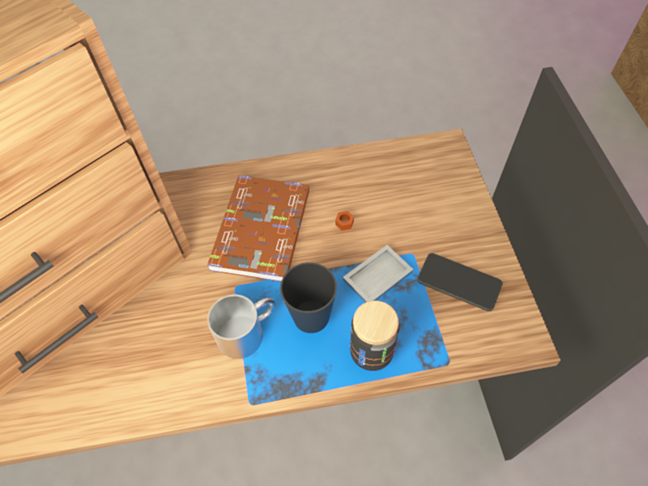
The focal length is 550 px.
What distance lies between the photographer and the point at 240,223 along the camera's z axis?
3.391 feet

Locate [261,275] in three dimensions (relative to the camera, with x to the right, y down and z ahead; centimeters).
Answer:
(-11.3, 5.9, 98.5)

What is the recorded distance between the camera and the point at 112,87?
26.72 inches

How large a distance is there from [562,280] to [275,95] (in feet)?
5.804

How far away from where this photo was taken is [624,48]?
2.462 metres

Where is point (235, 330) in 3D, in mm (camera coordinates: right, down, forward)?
(-152, 149, 934)

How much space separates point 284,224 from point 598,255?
58.1 centimetres

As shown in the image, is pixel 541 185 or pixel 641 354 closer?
pixel 641 354

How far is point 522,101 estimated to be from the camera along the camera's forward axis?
2.502 metres

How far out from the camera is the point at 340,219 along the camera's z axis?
1055mm

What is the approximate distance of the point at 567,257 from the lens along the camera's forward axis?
111.1 cm

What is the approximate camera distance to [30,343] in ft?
2.760

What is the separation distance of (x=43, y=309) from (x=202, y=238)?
31.4cm

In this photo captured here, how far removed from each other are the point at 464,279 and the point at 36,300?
695 millimetres

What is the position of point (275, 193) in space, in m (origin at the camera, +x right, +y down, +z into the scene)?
(-0.095, -0.096, 1.070)

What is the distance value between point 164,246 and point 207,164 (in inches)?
57.83

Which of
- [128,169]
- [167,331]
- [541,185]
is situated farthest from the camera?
[541,185]

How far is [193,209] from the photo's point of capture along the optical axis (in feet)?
3.546

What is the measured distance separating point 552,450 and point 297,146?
151.7 centimetres

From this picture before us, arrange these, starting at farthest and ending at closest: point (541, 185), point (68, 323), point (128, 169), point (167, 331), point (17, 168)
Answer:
point (541, 185) → point (167, 331) → point (68, 323) → point (128, 169) → point (17, 168)

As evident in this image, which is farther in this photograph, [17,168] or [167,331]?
[167,331]

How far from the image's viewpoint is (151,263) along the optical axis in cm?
93.5

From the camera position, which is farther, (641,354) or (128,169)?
(641,354)
